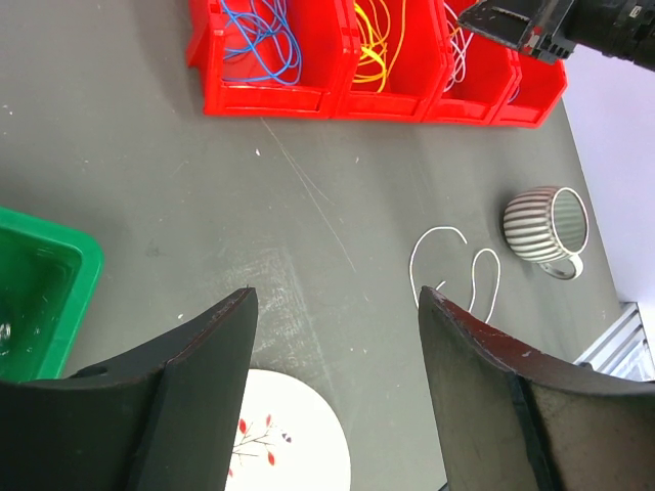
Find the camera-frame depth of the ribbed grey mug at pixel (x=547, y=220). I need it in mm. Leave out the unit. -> 485
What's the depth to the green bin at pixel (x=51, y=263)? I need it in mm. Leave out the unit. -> 263
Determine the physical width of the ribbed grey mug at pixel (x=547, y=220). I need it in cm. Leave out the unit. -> 10.9
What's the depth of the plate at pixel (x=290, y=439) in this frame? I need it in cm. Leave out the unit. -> 34.5
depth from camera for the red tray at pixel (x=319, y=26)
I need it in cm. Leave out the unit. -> 35.5
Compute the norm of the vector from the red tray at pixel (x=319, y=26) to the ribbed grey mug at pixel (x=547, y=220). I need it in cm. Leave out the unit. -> 34.5
